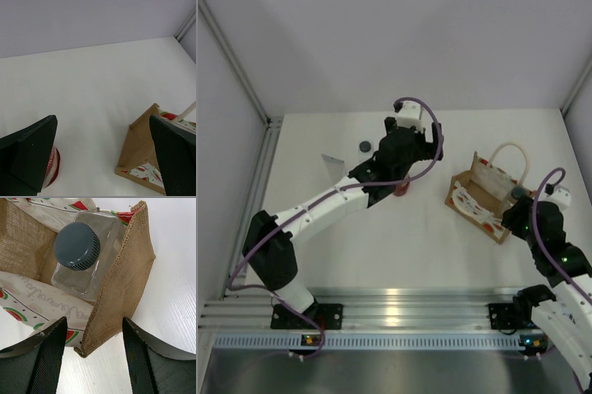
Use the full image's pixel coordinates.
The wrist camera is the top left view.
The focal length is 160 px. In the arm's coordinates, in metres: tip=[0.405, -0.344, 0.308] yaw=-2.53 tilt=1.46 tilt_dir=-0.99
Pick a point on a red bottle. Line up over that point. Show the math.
Red bottle: at (52, 165)
Going straight down, the gripper lands at: (79, 169)
Error right in the picture ≈ -0.055 m
Error up in the picture ≈ -0.010 m (as if seen from straight overhead; perspective puts the point's pixel above the landing spot)
Picture right, in the arm's axes = (cos(yaw), sin(yaw)) = (cos(-2.53), sin(-2.53)) = (-0.819, -0.574)
Picture up, in the arm's axes = (-sin(yaw), cos(yaw)) = (0.574, -0.819)
Move = error right × picture right + error up × picture up = -0.055 × (-0.819, -0.574) + (-0.010) × (0.574, -0.819) = (0.039, 0.040) m
New position = tip + move = (0.405, -0.344) + (0.039, 0.040) = (0.444, -0.304) m
Distance to move = √(0.039² + 0.040²) = 0.056 m
Lined up already (within 0.02 m)? 0.056 ≥ 0.02, so no
